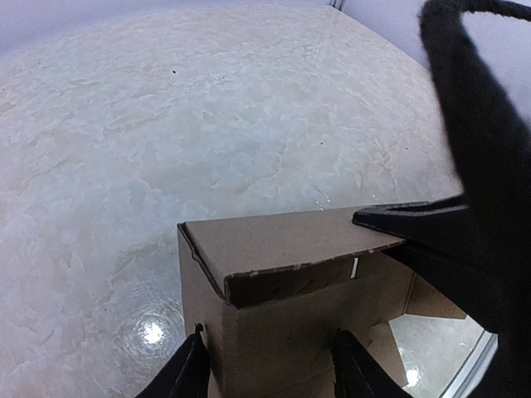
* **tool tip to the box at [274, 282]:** 30mm
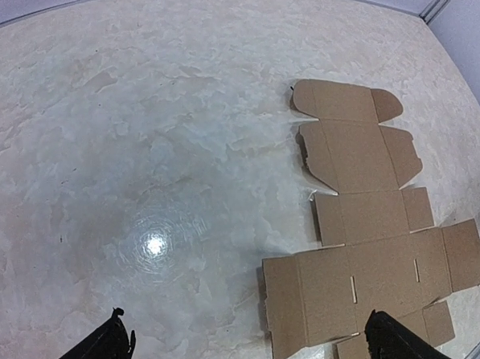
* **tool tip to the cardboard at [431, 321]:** 326mm
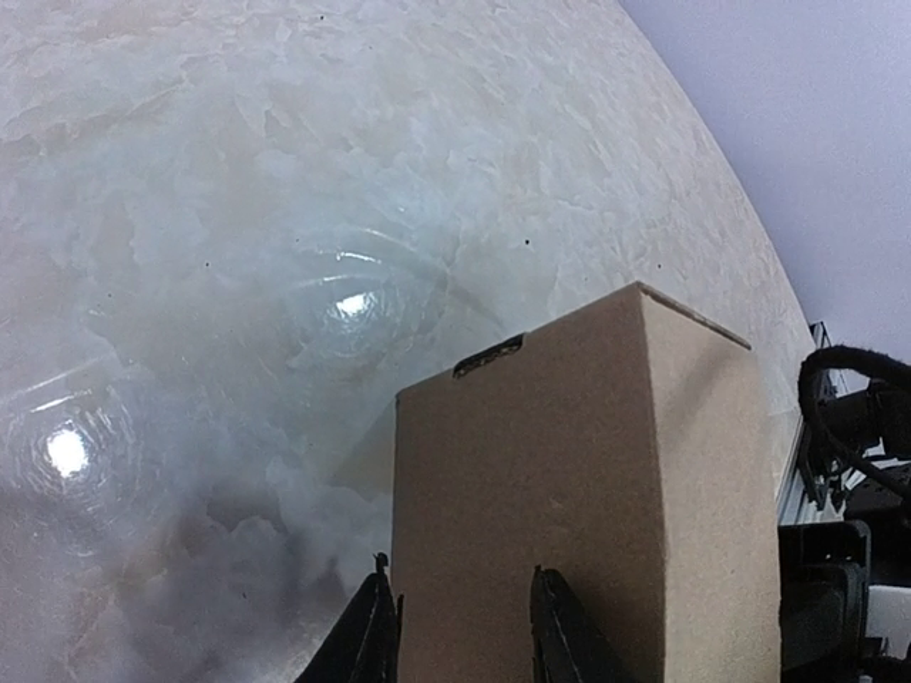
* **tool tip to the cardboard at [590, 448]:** 40mm
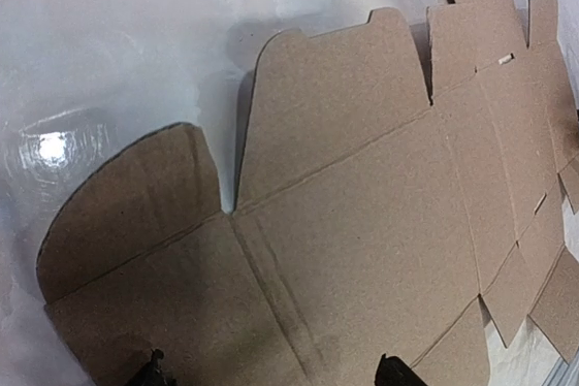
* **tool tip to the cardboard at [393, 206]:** 78mm
